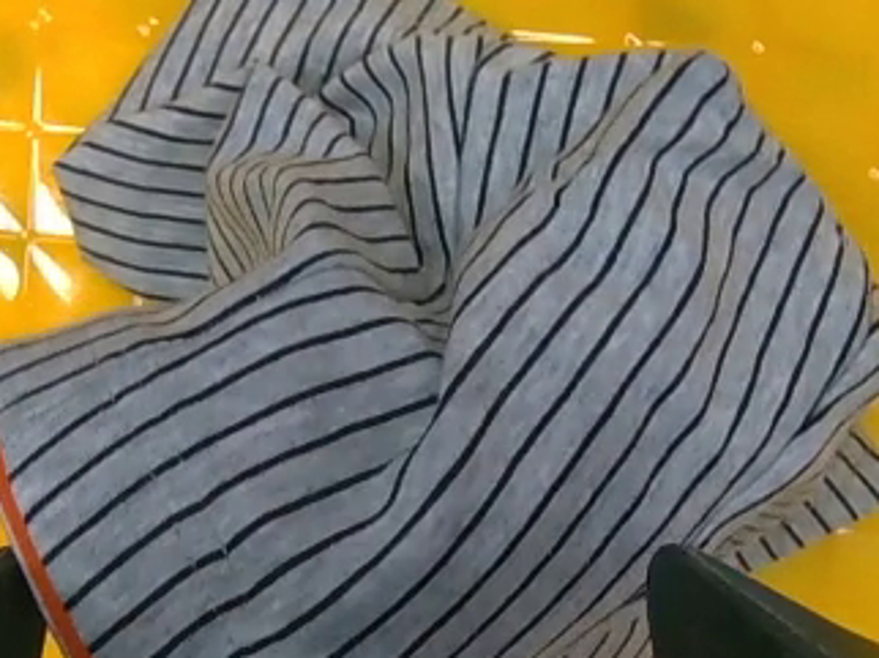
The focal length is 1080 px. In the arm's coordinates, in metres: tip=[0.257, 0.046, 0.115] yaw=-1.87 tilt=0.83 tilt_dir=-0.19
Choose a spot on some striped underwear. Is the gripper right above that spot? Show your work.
Striped underwear: pixel (416, 397)
Spot straight below the gripper: (344, 571)
Gap right in the image ≈ 0.009 m
Gap up in the image ≈ 0.024 m
Image right, in the arm's axes = (cos(yaw), sin(yaw)) = (cos(-1.87), sin(-1.87)) = (-0.295, -0.956)
Image up, in the arm's axes = (-sin(yaw), cos(yaw)) = (0.956, -0.295)
Move = gap right × image right + gap up × image up = 0.009 × (-0.295, -0.956) + 0.024 × (0.956, -0.295) = (0.020, -0.016) m
Goal = tip + move = (0.257, 0.046) + (0.020, -0.016) = (0.277, 0.030) m
Length of the move = √(0.020² + (-0.016)²) = 0.026 m
Lined up (within 0.02 m)? 0.026 ≥ 0.02, so no
